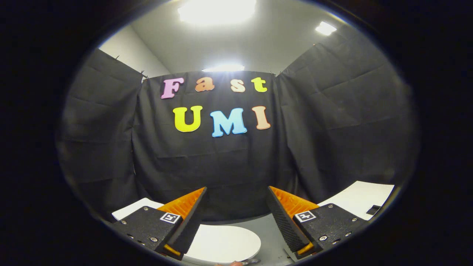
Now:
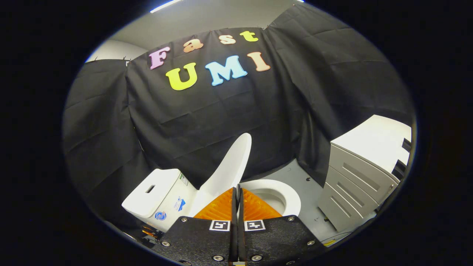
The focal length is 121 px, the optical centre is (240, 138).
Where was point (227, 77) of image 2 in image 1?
[227, 131]
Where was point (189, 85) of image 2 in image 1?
[191, 130]
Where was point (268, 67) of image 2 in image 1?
[268, 125]
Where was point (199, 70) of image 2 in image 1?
[204, 116]
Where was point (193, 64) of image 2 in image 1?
[200, 108]
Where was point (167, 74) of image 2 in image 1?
[174, 110]
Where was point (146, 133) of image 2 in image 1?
[141, 161]
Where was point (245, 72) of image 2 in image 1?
[245, 129]
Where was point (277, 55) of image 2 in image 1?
[280, 112]
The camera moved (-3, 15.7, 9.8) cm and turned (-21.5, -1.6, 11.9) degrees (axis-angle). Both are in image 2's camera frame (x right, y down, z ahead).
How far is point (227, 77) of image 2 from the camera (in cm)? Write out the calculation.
In image 1: (227, 131)
Lens distortion: too large to triangulate
Estimated depth ~ 103.8 cm
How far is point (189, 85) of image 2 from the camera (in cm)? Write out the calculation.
In image 1: (191, 130)
Lens distortion: too large to triangulate
Estimated depth ~ 99.8 cm
